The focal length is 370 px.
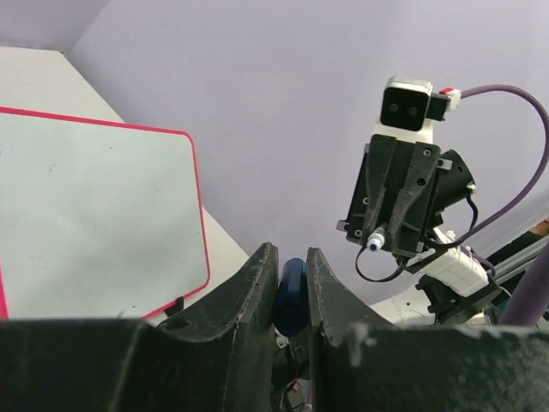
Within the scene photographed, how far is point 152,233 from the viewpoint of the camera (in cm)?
57.4

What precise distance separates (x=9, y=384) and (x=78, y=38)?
3.337ft

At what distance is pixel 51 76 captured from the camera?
772 mm

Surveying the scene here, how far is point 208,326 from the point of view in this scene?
7.1 centimetres

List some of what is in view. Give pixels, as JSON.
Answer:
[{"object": "blue cap", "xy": [290, 296]}]

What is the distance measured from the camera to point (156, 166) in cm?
59.3

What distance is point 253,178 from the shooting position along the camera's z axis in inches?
36.22

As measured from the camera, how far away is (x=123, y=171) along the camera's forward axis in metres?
0.533

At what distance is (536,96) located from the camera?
75.1 cm

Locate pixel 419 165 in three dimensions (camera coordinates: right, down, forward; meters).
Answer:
(0.126, -0.035, 0.315)

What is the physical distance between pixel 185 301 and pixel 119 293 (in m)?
0.171

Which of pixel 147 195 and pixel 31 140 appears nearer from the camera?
pixel 31 140

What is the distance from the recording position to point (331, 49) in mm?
786

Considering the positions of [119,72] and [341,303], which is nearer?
[341,303]

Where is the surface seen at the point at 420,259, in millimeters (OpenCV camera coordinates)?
(185, 68, 455)

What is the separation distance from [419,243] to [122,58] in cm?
82.3

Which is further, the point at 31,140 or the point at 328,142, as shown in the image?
the point at 328,142

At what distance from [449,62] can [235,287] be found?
0.828 metres
